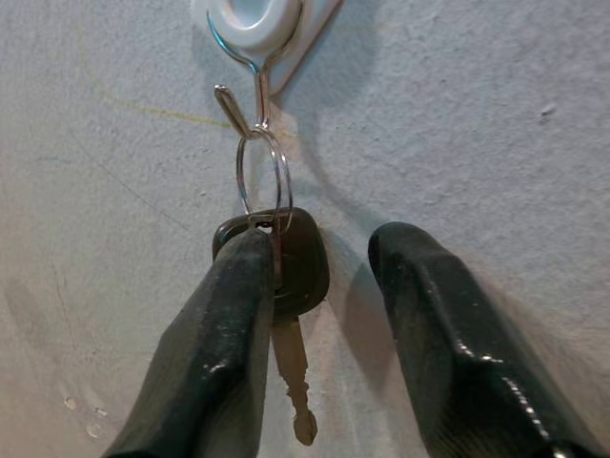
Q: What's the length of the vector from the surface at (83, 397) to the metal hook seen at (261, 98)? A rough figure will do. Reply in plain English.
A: Around 27 cm, point to point.
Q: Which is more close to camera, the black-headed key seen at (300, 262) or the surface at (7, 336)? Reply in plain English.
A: The closer one is the black-headed key seen at (300, 262).
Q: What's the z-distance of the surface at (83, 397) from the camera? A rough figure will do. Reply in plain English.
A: The depth is 28 cm.
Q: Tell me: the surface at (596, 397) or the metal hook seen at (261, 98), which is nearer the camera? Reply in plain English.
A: The surface at (596, 397), I think.
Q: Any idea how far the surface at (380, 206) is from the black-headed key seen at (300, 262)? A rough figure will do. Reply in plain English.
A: ~3 cm
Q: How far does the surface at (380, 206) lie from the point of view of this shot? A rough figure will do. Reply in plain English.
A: It's roughly 11 cm from the lens.
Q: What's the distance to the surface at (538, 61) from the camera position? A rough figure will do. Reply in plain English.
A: About 9 cm from the camera.
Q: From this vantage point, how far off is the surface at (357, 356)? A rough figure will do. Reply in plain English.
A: Close to 13 cm.
